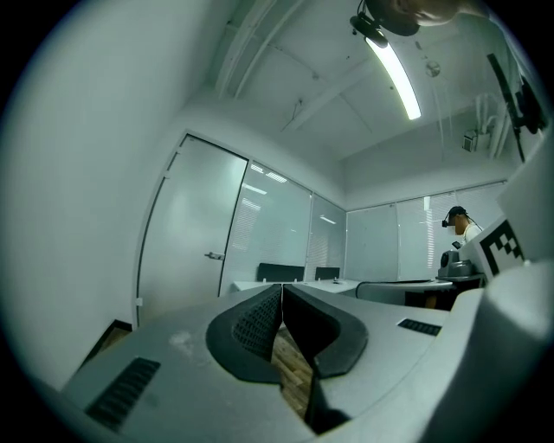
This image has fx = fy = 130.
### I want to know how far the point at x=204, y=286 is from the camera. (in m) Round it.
The camera is 1.24 metres from the point at x=204, y=286.

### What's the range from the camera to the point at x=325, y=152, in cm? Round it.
The point at x=325, y=152 sits about 278 centimetres away.

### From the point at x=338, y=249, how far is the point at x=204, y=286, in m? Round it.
The distance is about 2.52 metres.

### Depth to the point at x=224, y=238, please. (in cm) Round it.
Close to 144 centimetres.

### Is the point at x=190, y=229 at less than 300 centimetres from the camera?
yes

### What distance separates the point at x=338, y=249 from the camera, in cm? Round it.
266 centimetres, roughly.

